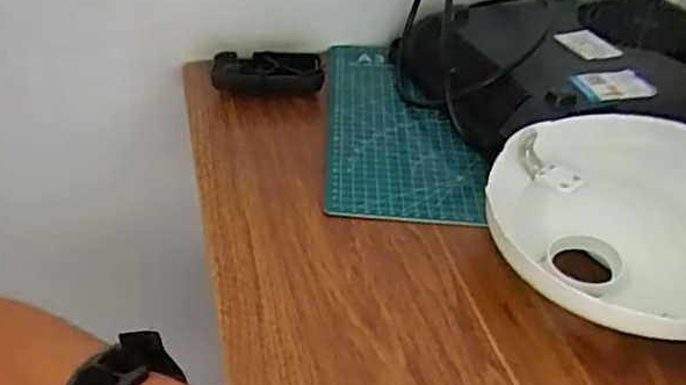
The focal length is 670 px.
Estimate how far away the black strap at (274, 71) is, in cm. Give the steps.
Edges: (210, 73), (324, 75)
Real size ≈ 11.4 cm
Size in the image = √((324 − 210)² + (75 − 73)²) = 114 px
Distance from the camera = focal length × real size / size in the image = 670 × 11.4 / 114 = 67.0 cm
